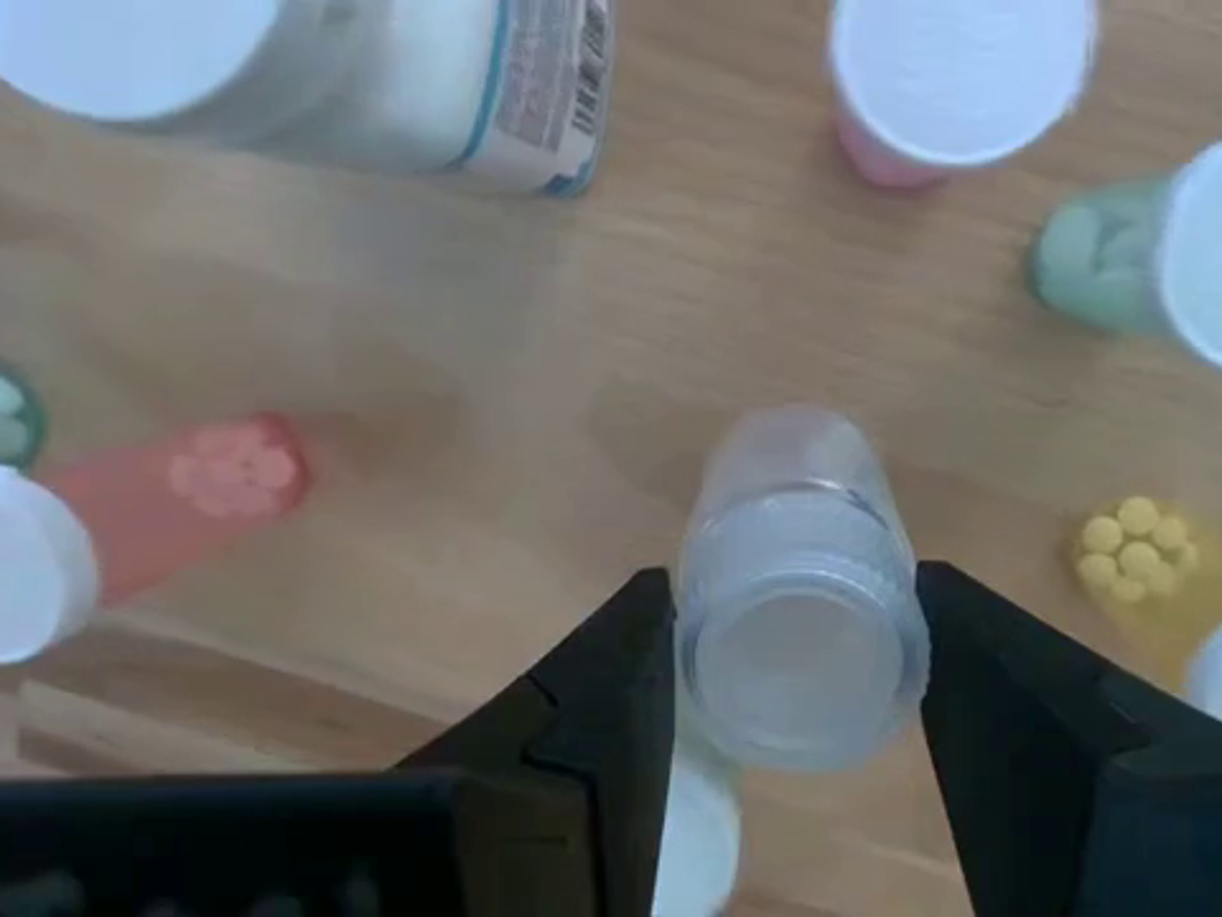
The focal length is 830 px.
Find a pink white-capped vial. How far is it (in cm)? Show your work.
Position in the image: (961, 72)
Edges: (838, 94), (1078, 94)
Size in the image = 1078 - 838 = 240 px
Physical size ≈ 2.4 cm
Distance = focal length * physical size / size in the image = 830 * 2.4 / 240 = 8.3 cm
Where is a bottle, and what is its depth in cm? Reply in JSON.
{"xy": [416, 87], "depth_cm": 8.8}
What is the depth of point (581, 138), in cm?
13.4
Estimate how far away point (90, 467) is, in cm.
12.7
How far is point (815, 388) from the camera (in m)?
0.156
